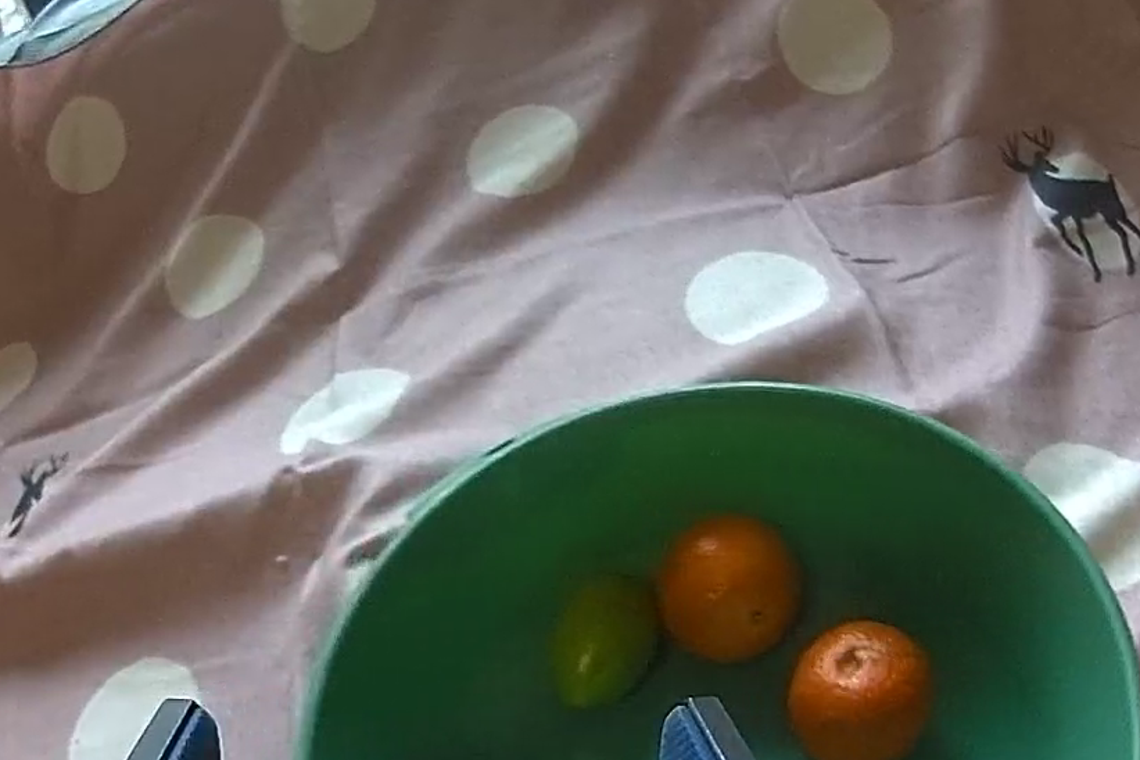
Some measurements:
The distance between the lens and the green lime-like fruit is 25.9 centimeters.
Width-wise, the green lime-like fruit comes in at 3.5 centimeters.
